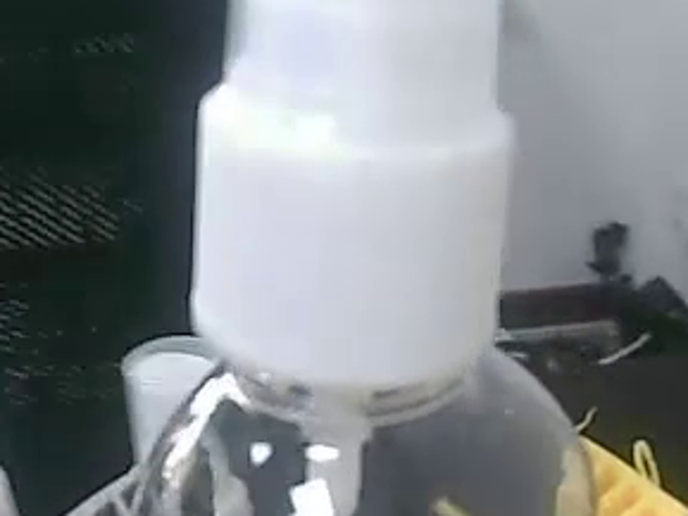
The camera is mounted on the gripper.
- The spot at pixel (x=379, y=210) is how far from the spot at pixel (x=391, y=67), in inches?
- 0.4 in
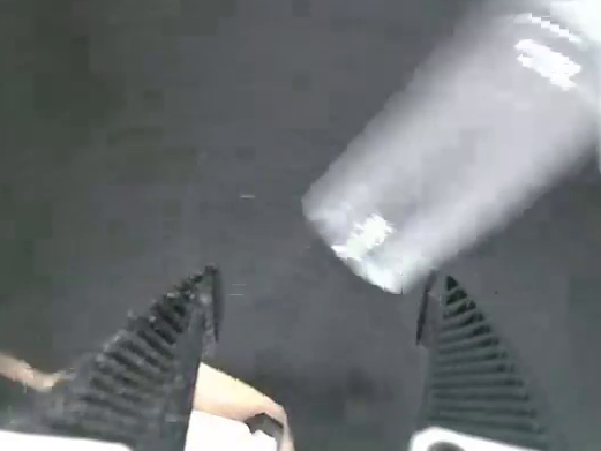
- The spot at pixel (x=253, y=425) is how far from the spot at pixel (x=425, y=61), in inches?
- 6.2 in
